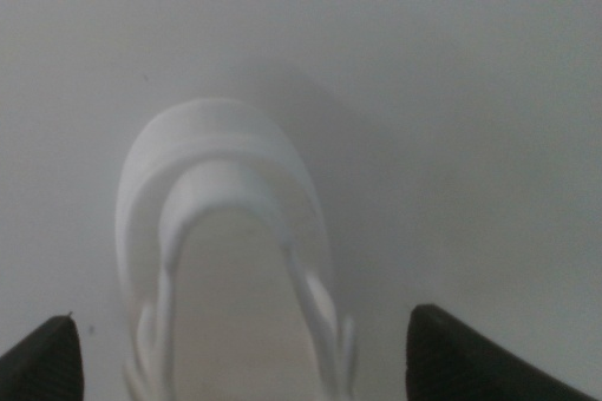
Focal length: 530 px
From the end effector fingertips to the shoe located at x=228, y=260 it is 2.6 centimetres.
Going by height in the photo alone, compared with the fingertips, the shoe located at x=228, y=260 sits higher.
